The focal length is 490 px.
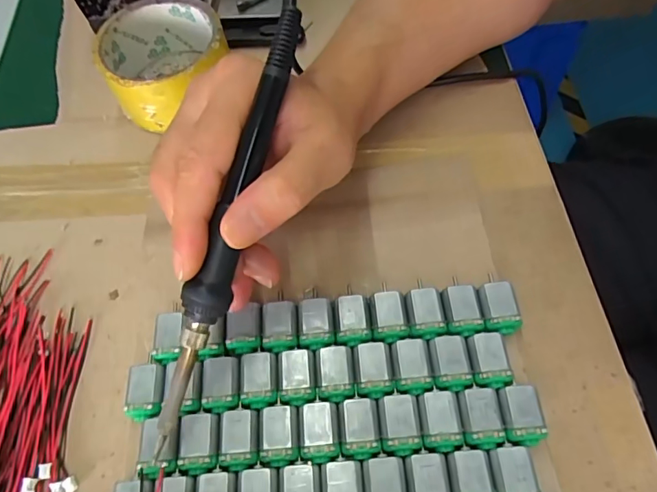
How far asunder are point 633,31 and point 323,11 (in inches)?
45.68

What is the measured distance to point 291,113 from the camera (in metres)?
0.23

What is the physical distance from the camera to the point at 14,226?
31.2cm

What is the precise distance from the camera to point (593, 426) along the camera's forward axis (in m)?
0.24

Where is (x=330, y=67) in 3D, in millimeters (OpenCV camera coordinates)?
(1, -102, 277)

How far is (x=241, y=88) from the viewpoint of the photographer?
0.22 m

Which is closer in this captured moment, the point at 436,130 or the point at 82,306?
the point at 82,306

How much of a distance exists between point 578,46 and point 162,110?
1.20m

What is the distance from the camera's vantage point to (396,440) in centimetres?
22.6

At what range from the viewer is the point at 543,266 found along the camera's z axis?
0.908 feet

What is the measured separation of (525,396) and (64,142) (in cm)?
33.3

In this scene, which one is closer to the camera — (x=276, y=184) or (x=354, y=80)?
(x=276, y=184)

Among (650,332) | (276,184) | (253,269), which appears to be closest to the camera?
(276,184)

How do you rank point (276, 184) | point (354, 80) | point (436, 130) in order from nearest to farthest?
point (276, 184) < point (354, 80) < point (436, 130)

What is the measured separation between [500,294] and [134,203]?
0.23m

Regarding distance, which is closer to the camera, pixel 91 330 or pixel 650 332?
pixel 91 330

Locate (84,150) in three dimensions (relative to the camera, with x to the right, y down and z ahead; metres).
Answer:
(-0.170, -0.067, 0.338)

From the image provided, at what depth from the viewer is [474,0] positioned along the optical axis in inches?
11.99

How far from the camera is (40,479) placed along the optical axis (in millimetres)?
236

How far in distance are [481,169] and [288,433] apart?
196 millimetres

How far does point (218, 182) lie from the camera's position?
211 millimetres

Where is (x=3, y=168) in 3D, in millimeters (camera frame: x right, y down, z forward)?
(-224, -54, 334)

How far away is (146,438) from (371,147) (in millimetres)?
214
